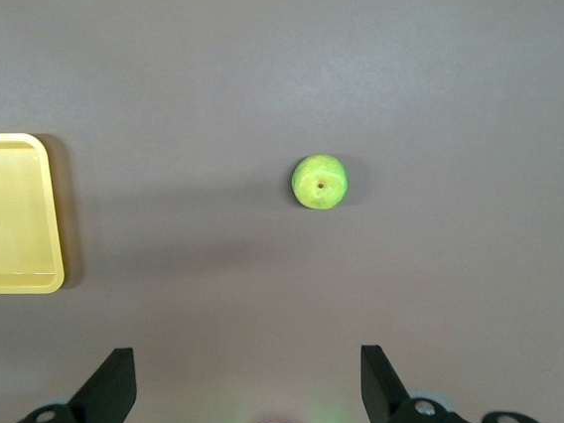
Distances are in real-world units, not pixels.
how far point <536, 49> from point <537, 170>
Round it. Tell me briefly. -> Point <536, 49> and point <537, 170> are 7 in apart.
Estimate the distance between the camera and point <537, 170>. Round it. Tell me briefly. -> Judging by eye, point <537, 170> is 24 in from the camera.
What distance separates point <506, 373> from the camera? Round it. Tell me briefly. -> Looking through the camera, point <506, 373> is about 27 in away.
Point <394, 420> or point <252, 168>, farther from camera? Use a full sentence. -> Depth comparison of point <394, 420> and point <252, 168>: the farther is point <252, 168>.
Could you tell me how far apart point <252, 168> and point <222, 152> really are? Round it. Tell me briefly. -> From point <252, 168> to point <222, 152> it is 2 in.
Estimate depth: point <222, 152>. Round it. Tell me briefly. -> Point <222, 152> lies at roughly 24 in from the camera.
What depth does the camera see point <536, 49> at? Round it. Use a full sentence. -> The estimated depth of point <536, 49> from the camera is 22 in.
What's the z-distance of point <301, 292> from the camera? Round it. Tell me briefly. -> The depth of point <301, 292> is 26 in.
